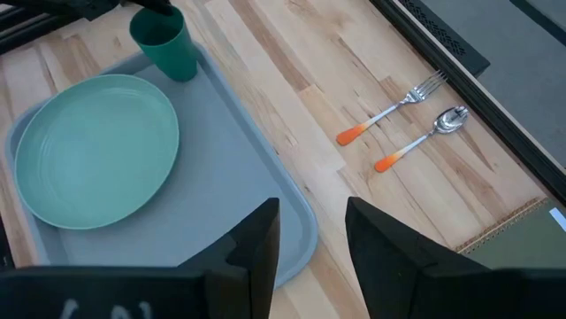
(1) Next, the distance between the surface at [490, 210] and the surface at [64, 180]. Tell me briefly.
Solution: roughly 65.0 cm
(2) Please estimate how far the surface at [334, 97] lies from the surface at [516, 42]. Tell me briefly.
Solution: Around 160.3 cm.
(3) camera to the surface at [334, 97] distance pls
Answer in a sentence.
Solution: I'd estimate 48.3 cm.
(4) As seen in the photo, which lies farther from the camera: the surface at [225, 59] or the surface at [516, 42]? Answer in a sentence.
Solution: That's the surface at [516, 42].
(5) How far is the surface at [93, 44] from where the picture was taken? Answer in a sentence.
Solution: The camera is 54.1 cm from the surface at [93, 44].
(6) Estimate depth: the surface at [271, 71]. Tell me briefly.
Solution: About 50.5 cm.
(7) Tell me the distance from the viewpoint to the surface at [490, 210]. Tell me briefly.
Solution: Roughly 41.3 cm from the viewpoint.
